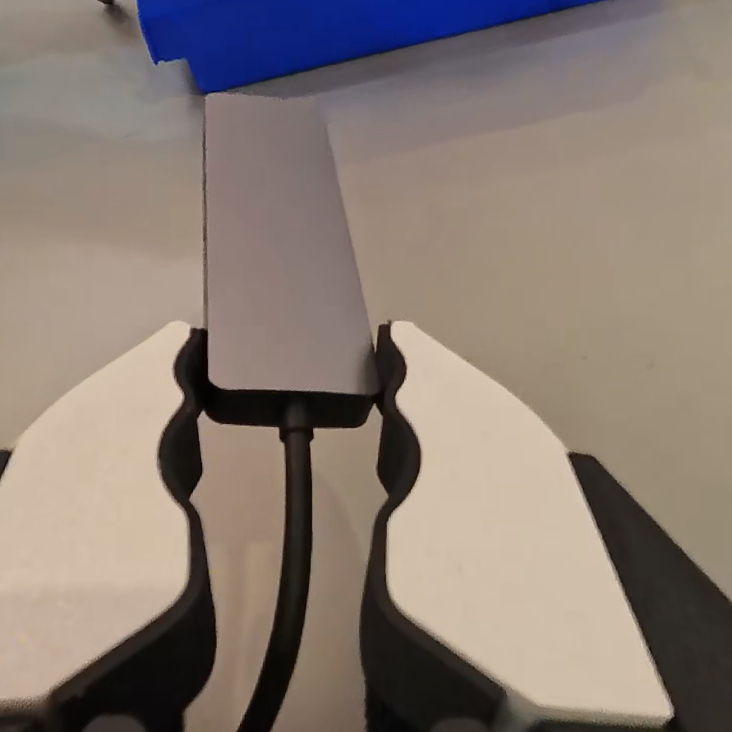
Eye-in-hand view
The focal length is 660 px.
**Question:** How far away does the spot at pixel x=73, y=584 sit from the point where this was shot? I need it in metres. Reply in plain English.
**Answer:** Its depth is about 0.069 m.

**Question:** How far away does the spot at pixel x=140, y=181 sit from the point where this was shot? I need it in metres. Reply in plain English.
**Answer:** Its depth is about 0.338 m.

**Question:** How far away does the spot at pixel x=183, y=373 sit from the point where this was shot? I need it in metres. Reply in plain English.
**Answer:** Its depth is about 0.108 m.

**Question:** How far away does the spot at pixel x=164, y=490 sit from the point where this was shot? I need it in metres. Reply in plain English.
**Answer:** Its depth is about 0.082 m.

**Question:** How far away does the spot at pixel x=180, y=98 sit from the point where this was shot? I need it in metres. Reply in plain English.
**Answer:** Its depth is about 0.383 m.

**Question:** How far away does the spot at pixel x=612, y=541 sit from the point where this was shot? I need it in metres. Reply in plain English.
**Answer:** Its depth is about 0.083 m.

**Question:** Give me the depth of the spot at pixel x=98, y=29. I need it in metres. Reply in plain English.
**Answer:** Its depth is about 0.450 m.

